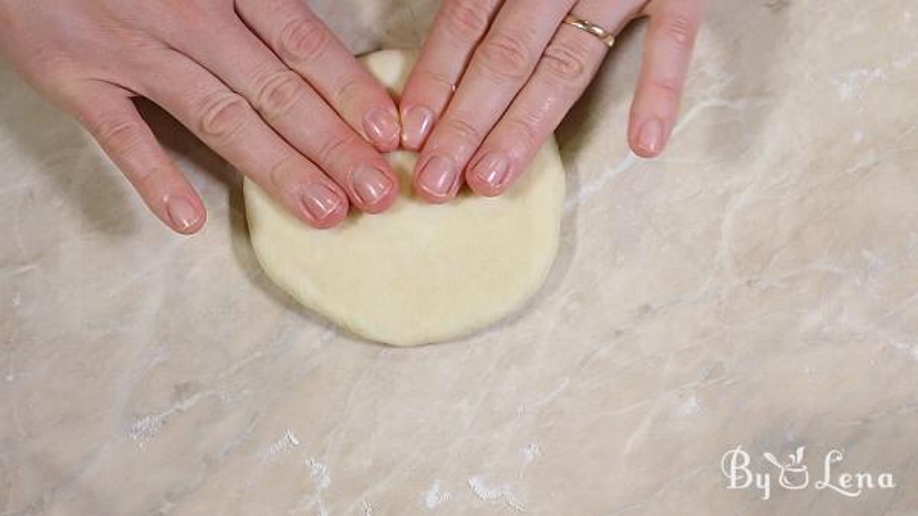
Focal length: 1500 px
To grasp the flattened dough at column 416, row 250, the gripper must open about four inches.
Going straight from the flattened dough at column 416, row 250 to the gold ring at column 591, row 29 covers four inches.
